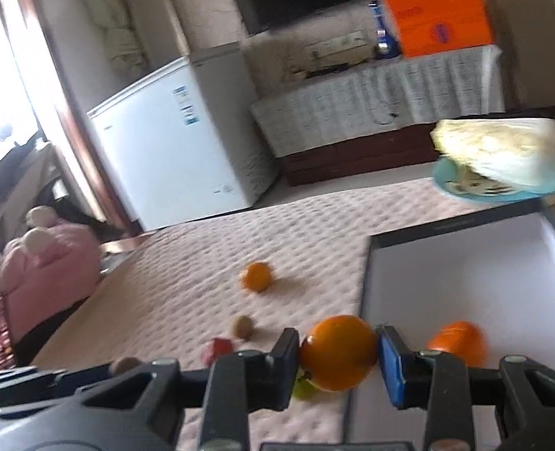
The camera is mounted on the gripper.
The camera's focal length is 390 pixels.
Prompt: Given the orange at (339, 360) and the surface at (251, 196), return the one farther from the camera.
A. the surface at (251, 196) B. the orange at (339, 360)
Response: A

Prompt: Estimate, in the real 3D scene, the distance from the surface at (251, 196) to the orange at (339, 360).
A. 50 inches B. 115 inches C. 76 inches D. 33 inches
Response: C

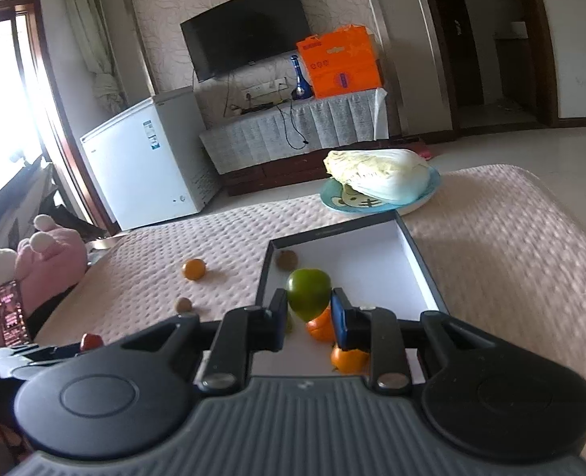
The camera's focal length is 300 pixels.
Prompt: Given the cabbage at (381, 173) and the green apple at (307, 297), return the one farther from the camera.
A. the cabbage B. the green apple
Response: A

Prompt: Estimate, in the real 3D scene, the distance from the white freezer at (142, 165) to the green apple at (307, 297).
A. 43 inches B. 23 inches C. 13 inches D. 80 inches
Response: D

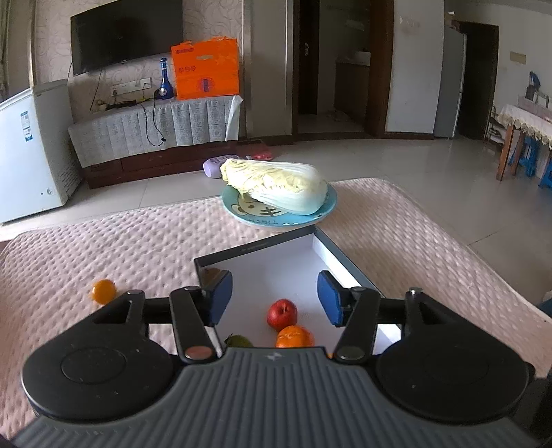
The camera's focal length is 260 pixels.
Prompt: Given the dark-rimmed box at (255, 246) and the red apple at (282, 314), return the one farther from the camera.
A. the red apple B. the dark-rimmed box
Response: B

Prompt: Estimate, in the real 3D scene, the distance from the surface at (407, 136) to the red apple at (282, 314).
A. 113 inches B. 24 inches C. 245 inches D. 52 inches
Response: A

